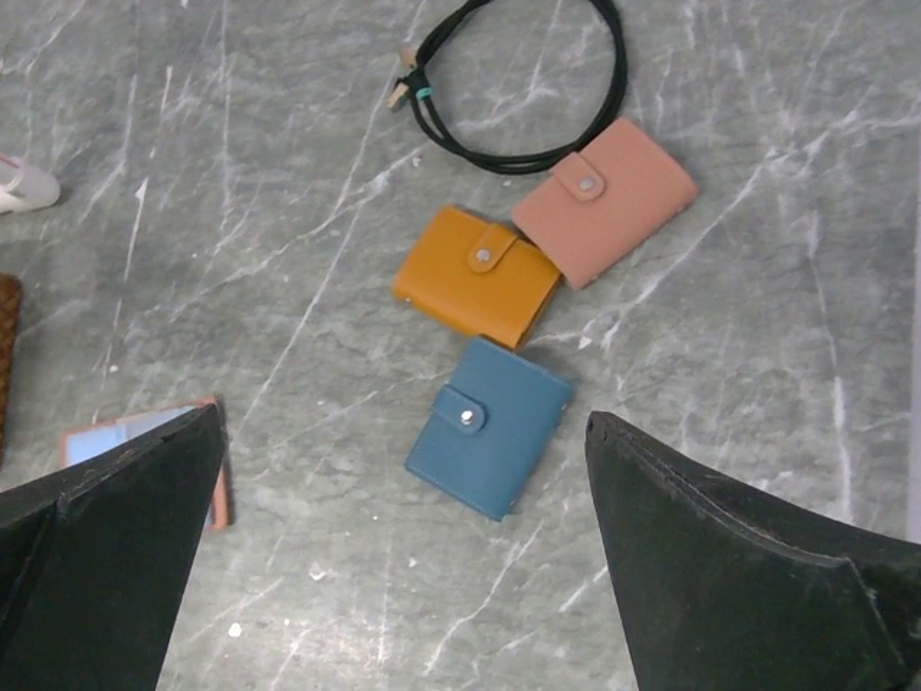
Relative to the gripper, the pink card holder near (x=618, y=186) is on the right.
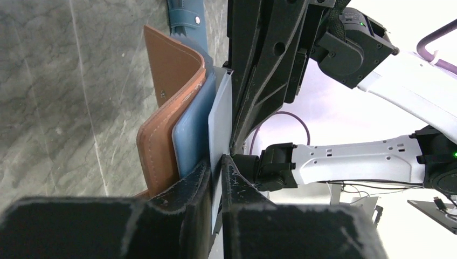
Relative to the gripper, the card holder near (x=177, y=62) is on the left.
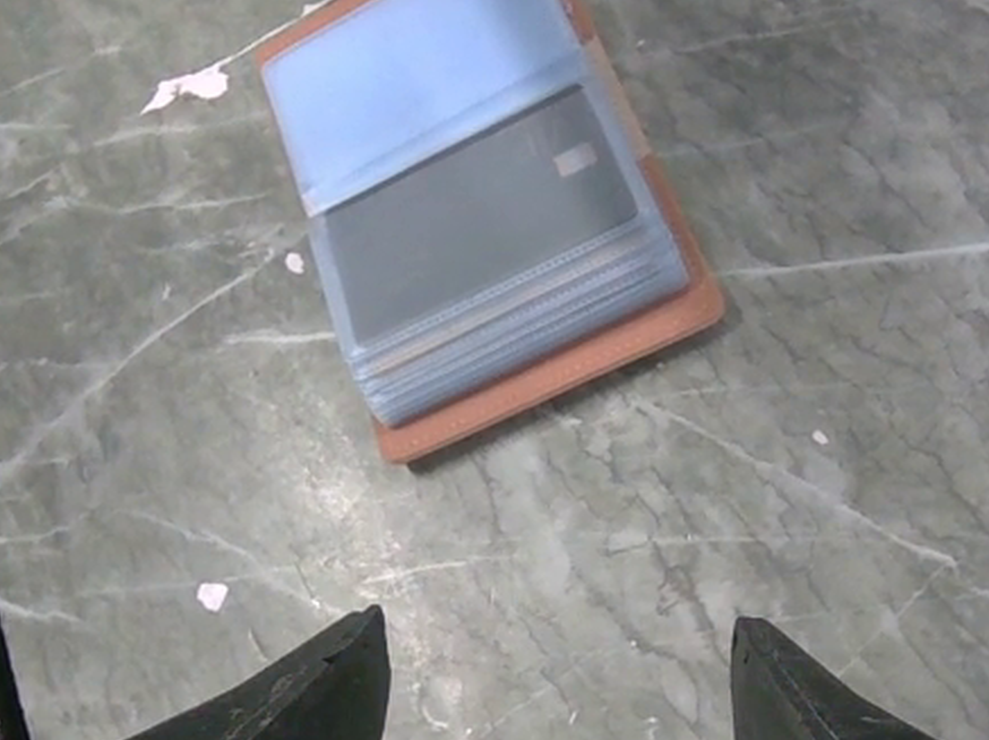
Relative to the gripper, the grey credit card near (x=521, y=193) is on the left.
